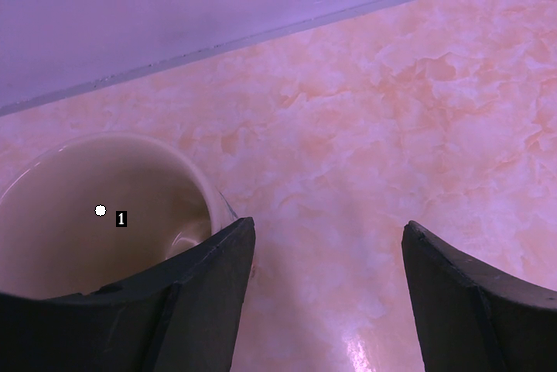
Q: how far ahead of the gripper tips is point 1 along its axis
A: 18 millimetres
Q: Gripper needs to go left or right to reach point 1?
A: Left
